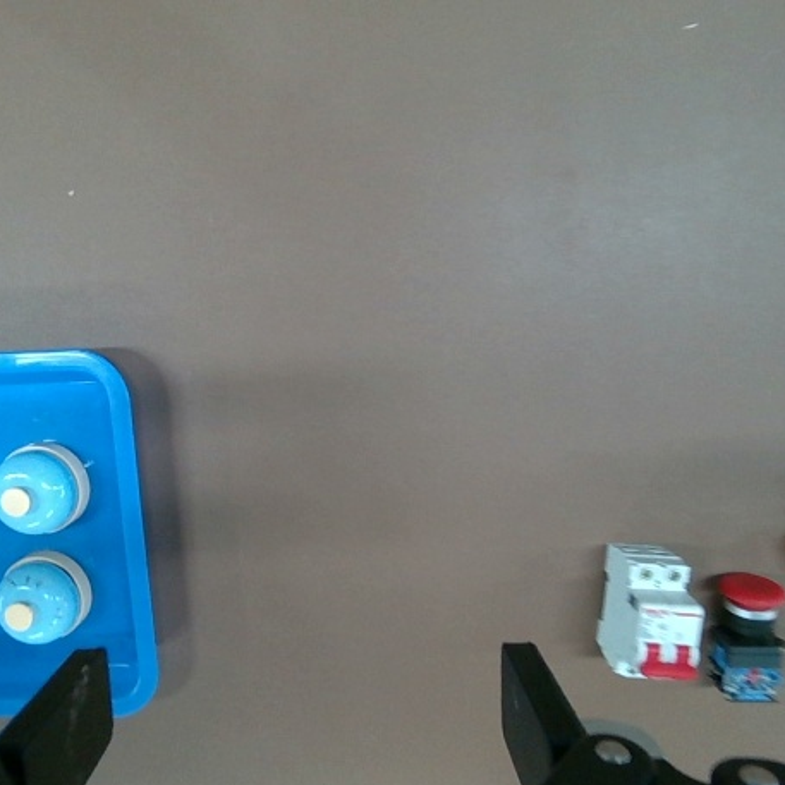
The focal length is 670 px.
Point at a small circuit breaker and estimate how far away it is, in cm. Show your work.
Pixel: (651, 622)
Edges: (645, 677), (659, 547)
Size in the image = sqrt((659 - 645)^2 + (677 - 547)^2) = 131 px
Physical size ≈ 8.2 cm
Depth = focal length * physical size / size in the image = 670 * 8.2 / 131 = 41.9 cm
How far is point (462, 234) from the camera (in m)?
0.427
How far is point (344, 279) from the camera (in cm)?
43.8
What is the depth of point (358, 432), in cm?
45.2
